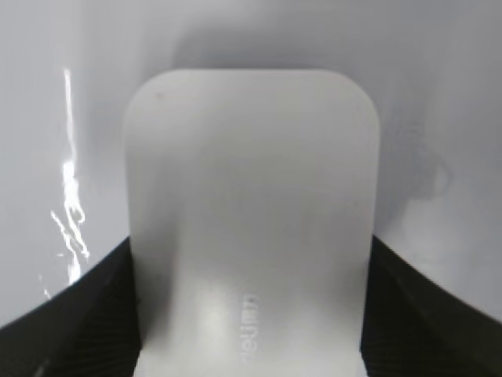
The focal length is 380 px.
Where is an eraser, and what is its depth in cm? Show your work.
Pixel: (251, 181)
Edge pixels: (130, 223), (372, 223)
Apparent span = 372 - 130 = 242 px
Real span ≈ 6.2 cm
Distance = focal length × real span / apparent span = 380 × 6.2 / 242 = 9.7 cm
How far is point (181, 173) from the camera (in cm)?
9.6
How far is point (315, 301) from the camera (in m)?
0.10
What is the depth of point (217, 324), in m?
0.10
